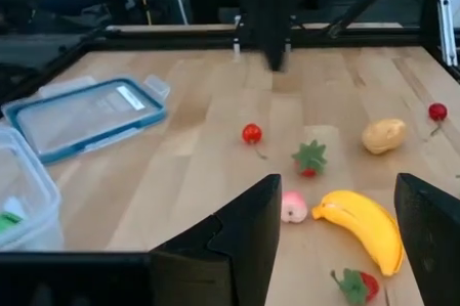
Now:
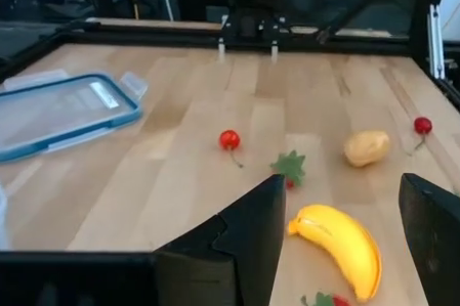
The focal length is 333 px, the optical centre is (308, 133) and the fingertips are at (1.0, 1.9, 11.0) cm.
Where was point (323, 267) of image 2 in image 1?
[349, 245]
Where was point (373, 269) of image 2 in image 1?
[396, 248]
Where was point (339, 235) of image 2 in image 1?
[362, 218]
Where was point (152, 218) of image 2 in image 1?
[184, 209]
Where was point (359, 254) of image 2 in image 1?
[381, 235]
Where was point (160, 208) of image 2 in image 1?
[191, 199]
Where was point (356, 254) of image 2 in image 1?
[378, 235]
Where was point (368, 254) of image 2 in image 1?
[390, 234]
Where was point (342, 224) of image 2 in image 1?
[365, 208]
